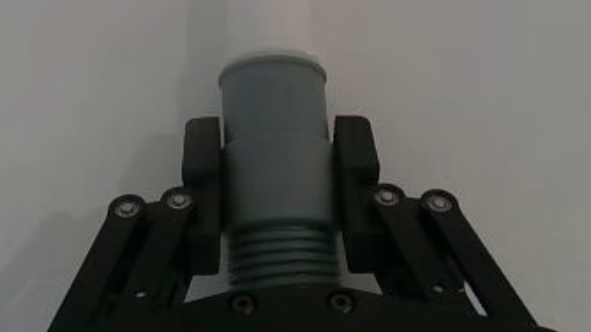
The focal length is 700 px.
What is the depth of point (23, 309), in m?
0.163
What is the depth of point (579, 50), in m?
0.171
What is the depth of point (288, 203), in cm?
14.4
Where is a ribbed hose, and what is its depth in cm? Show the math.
Position in the image: (272, 255)
Edges: (230, 256), (337, 256)
Apparent span = 337 - 230 = 107 px
Physical span ~ 2.2 cm
Distance = focal length * physical span / apparent span = 700 * 2.2 / 107 = 14.4 cm
